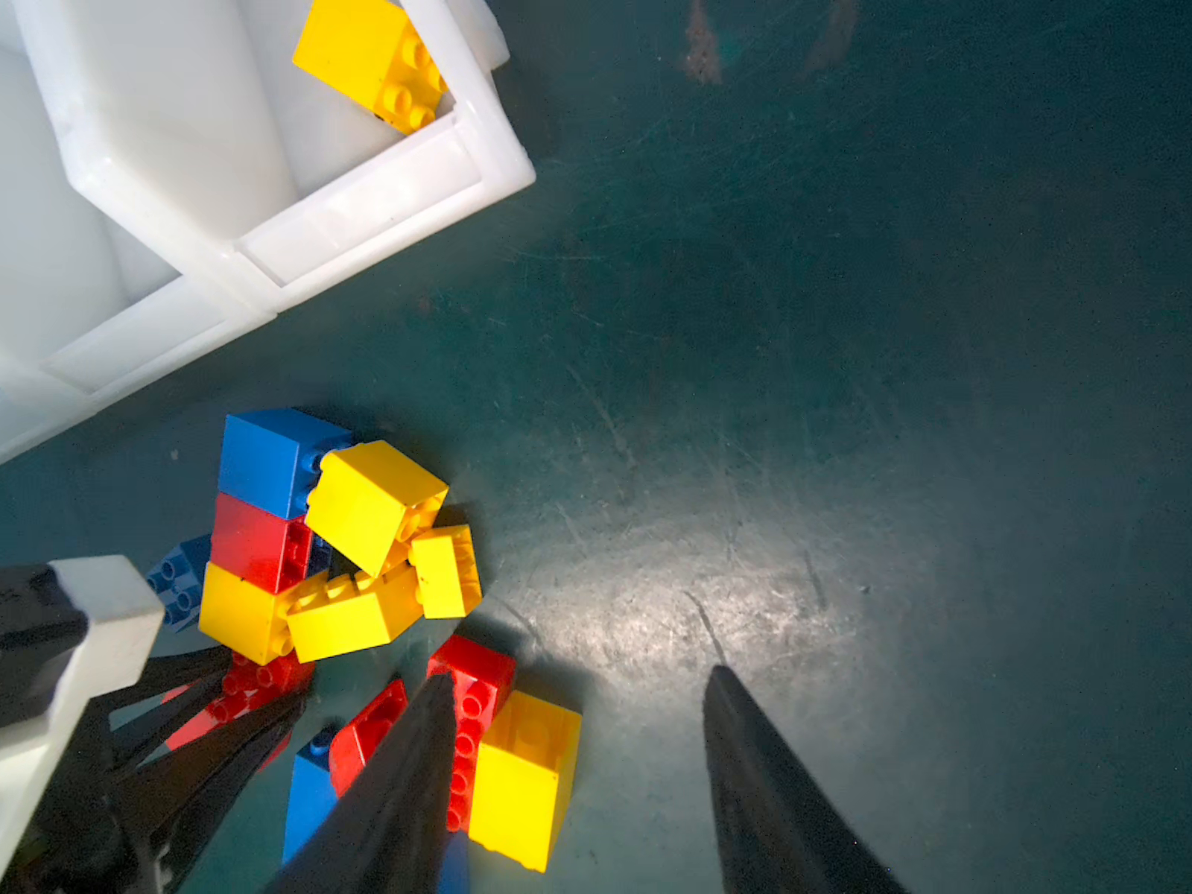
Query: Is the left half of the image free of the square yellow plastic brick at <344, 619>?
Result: no
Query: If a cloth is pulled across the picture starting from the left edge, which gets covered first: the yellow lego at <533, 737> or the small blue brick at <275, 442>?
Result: the small blue brick
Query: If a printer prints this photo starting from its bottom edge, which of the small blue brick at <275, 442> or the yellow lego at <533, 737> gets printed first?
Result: the yellow lego
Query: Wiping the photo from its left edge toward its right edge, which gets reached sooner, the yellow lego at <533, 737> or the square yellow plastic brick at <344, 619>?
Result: the square yellow plastic brick
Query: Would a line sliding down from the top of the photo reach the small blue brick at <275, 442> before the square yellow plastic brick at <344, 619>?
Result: yes
